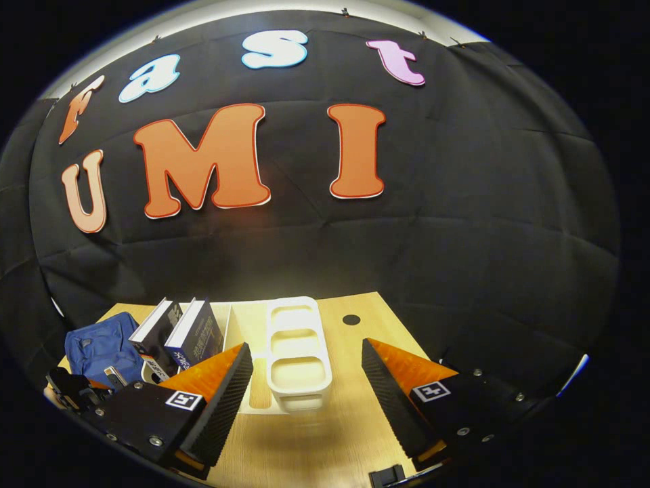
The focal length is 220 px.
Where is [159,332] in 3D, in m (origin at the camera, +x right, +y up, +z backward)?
(-0.278, -0.174, -0.262)

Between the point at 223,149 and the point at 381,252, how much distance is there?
621 millimetres

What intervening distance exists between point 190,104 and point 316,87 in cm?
35.8

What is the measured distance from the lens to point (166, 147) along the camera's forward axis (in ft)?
1.351

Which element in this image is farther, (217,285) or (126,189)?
(217,285)

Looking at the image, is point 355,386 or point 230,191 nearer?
point 355,386

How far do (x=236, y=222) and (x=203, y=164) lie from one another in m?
0.210

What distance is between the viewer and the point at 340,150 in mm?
564

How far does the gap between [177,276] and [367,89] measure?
92.1 centimetres

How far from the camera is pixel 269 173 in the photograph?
53.9 centimetres

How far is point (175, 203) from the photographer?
485 millimetres

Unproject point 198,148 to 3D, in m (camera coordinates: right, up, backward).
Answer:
(-0.321, 0.290, -0.447)

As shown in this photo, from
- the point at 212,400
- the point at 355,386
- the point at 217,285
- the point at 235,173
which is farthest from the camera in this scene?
the point at 217,285

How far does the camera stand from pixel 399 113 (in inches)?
22.18

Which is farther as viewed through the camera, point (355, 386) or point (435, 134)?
point (435, 134)

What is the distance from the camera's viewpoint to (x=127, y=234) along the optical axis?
0.468 meters

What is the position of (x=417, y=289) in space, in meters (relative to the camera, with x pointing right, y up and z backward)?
(0.415, -0.220, -0.885)

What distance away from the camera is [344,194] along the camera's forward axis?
625 mm

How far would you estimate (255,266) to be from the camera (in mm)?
641

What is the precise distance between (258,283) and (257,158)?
0.438 metres

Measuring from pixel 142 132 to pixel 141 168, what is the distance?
12.5 centimetres

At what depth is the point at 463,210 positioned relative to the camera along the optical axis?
74.7cm

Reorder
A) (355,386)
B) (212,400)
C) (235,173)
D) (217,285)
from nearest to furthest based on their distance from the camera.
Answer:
(212,400), (355,386), (235,173), (217,285)
